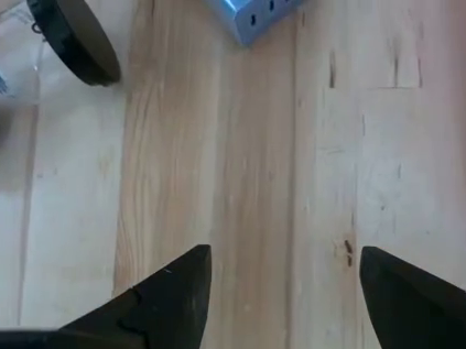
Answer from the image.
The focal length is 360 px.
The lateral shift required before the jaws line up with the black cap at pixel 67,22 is three inches left.
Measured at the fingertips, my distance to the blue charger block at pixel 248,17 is four inches.
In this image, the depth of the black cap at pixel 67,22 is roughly five inches.
